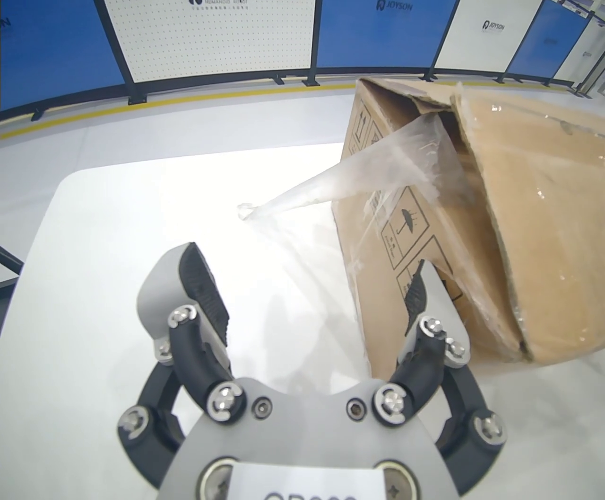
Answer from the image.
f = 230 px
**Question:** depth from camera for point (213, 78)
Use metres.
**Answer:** Maybe 1.765 metres.

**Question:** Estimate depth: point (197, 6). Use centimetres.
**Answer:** 137.7 centimetres, roughly.

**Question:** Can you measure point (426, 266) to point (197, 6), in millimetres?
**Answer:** approx 2223 millimetres

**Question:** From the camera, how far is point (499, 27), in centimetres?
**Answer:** I'd estimate 217.5 centimetres.

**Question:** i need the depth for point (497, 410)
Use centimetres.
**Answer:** That's 19.9 centimetres.

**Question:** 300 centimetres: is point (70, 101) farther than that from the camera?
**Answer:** No.

